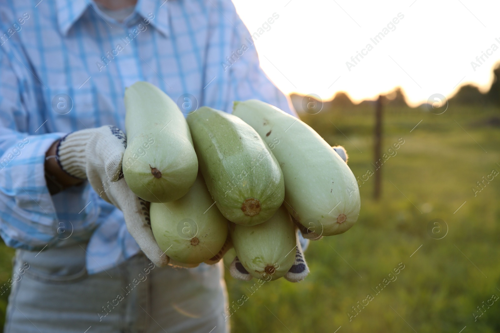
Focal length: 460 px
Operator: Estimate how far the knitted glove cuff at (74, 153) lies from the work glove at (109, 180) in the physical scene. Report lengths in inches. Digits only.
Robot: 3.3
